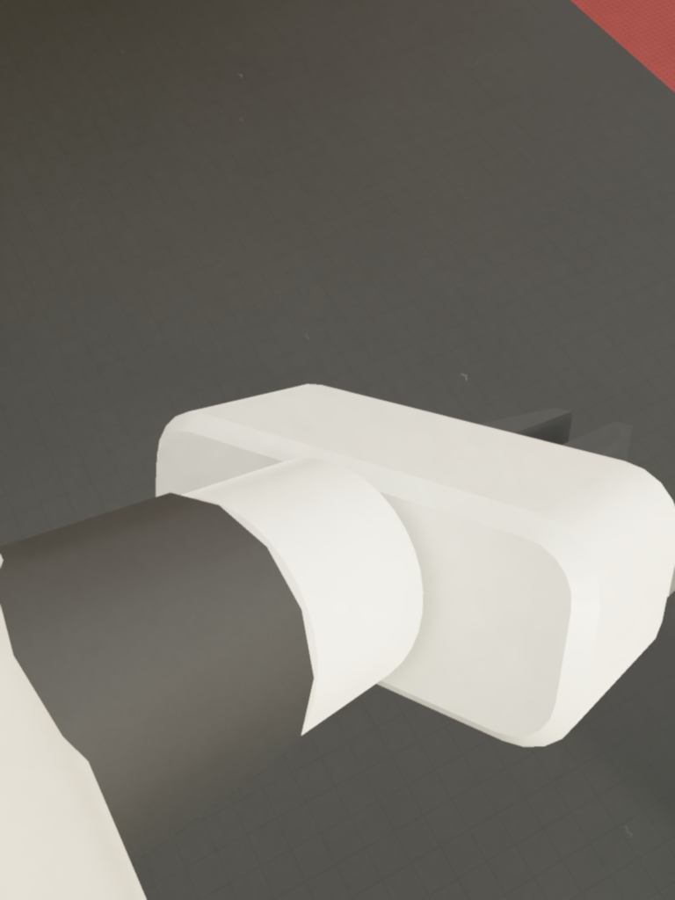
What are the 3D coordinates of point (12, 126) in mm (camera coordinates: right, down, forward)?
(-201, -201, 585)

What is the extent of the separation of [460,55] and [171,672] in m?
0.569

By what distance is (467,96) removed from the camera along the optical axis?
1.938 feet

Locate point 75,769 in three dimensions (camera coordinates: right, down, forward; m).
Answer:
(-0.032, 0.039, 0.115)

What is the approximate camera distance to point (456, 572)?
183 millimetres

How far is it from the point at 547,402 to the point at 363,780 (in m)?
0.202

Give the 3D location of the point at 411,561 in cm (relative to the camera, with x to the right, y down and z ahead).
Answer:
(1.4, 2.2, 18.3)

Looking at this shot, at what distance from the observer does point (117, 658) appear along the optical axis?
0.419 feet

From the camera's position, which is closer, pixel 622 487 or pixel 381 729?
pixel 622 487

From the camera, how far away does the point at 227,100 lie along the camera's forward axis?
59.4 cm

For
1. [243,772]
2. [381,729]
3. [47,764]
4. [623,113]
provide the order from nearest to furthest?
[47,764]
[243,772]
[381,729]
[623,113]

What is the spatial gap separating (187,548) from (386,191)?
43.5 cm

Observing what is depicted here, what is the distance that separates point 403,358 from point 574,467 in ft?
0.927

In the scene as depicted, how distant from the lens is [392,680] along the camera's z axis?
0.198 metres

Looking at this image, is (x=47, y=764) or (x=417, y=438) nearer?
(x=47, y=764)

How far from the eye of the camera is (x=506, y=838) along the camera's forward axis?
35.7 cm

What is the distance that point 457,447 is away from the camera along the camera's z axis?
211mm

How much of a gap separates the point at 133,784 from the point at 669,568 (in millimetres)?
130

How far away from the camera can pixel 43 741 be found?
0.111 m

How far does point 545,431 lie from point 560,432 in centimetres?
1.3

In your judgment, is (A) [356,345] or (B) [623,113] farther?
(B) [623,113]

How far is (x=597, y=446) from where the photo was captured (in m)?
0.278

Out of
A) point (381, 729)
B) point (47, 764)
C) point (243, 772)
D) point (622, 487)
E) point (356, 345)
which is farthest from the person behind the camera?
point (356, 345)
